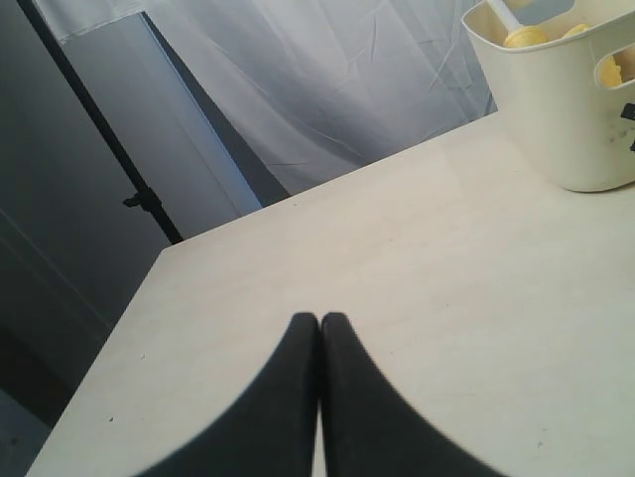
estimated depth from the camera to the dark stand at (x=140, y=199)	83.9 cm
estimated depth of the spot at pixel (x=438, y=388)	33.7 cm
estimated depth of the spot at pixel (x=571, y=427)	27.6 cm
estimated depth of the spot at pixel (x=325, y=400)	9.3 cm
